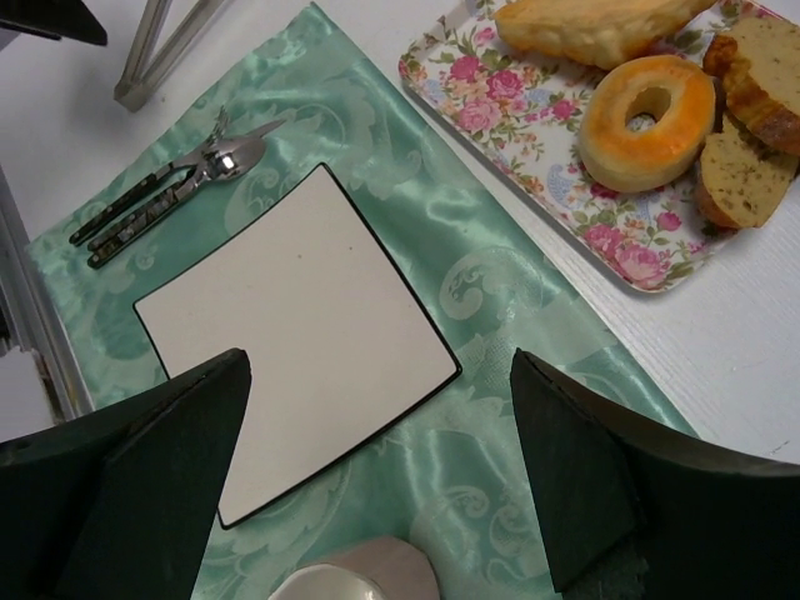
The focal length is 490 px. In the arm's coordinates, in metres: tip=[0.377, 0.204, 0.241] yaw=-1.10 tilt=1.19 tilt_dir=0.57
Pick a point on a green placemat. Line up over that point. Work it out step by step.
Green placemat: at (440, 484)
Where the gripper would land: (467, 413)
Error right in the picture: about -0.020 m
Error up in the picture: about -0.048 m
Picture right, in the arm's axes = (cos(yaw), sin(yaw)) = (cos(-1.10), sin(-1.10)) = (0.454, -0.891)
Picture up, in the arm's axes = (-sin(yaw), cos(yaw)) = (0.891, 0.454)
Move = error right * picture right + error up * picture up = -0.020 * (0.454, -0.891) + (-0.048) * (0.891, 0.454) = (-0.052, -0.004) m
New position = tip + move = (0.377, 0.204) + (-0.052, -0.004) = (0.325, 0.200) m
Distance to move = sqrt((-0.052)^2 + (-0.004)^2) = 0.052 m
Lined up before moving (within 0.02 m)? 0.052 >= 0.02, so no
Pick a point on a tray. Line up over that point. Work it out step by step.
Tray: at (518, 106)
Where the gripper would land: (467, 413)
Error right in the picture: about 0.052 m
Error up in the picture: about 0.244 m
Picture right, in the arm's axes = (cos(yaw), sin(yaw)) = (cos(-1.10), sin(-1.10)) = (0.454, -0.891)
Picture up, in the arm's axes = (-sin(yaw), cos(yaw)) = (0.891, 0.454)
Move = error right * picture right + error up * picture up = 0.052 * (0.454, -0.891) + 0.244 * (0.891, 0.454) = (0.241, 0.064) m
New position = tip + move = (0.377, 0.204) + (0.241, 0.064) = (0.618, 0.268) m
Distance to move = sqrt(0.241^2 + 0.064^2) = 0.249 m
Lined up before moving (within 0.02 m)? 0.249 >= 0.02, so no
